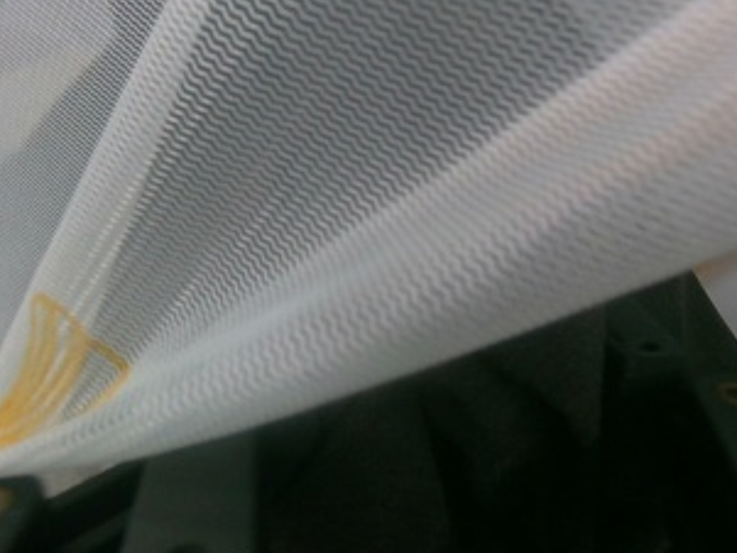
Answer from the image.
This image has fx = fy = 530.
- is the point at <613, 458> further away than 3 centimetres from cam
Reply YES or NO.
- YES
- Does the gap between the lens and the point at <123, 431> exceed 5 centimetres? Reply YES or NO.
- YES
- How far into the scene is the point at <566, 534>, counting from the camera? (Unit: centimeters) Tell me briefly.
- The range from the camera to the point at <566, 534> is 7.2 centimetres.
